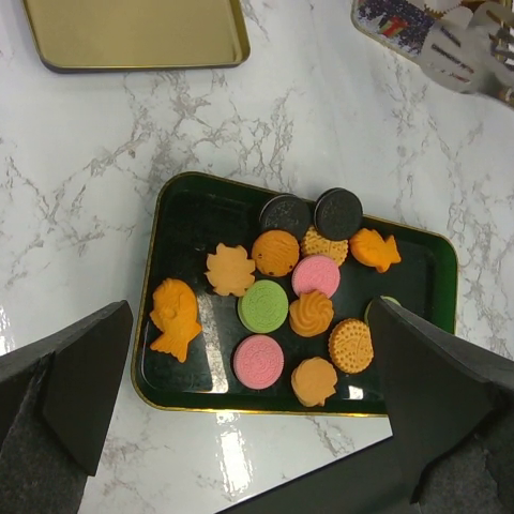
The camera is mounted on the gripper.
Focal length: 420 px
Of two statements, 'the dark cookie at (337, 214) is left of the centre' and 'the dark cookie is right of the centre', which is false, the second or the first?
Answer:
the first
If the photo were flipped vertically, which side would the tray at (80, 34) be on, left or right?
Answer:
left
